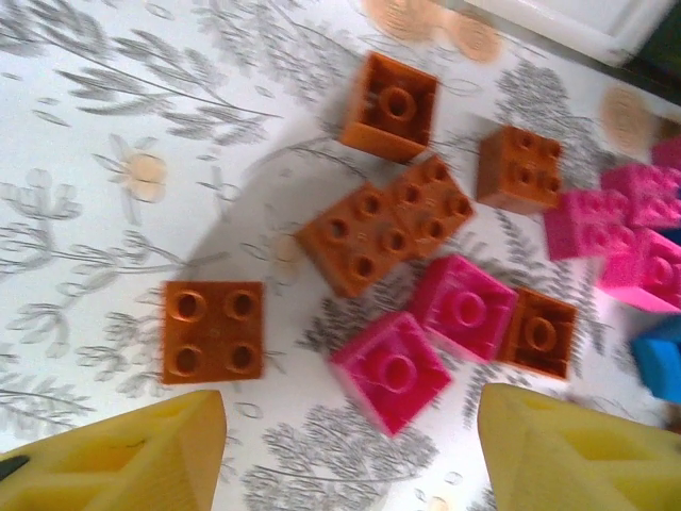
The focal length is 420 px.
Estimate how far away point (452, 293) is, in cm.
16.0
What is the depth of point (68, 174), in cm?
13.8
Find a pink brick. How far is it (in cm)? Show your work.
Location: (462, 306)
Edge pixels: (418, 284), (504, 331)
Apparent size = sqrt((504 - 418)^2 + (331 - 284)^2) = 98 px
True size ≈ 3.7 cm
Depth = focal length * true size / apparent size = 420 * 3.7 / 98 = 15.9 cm
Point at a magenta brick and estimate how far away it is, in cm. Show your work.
Location: (585, 228)
Edge pixels: (544, 228), (624, 218)
Apparent size = sqrt((624 - 544)^2 + (228 - 218)^2) = 81 px
True size ≈ 3.6 cm
Depth = focal length * true size / apparent size = 420 * 3.6 / 81 = 18.7 cm
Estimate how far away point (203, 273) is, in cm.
14.9
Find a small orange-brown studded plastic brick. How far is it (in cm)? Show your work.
Location: (214, 318)
Edge pixels: (162, 332), (261, 333)
Apparent size = sqrt((261 - 162)^2 + (333 - 332)^2) = 99 px
True size ≈ 2.9 cm
Depth = focal length * true size / apparent size = 420 * 2.9 / 99 = 12.3 cm
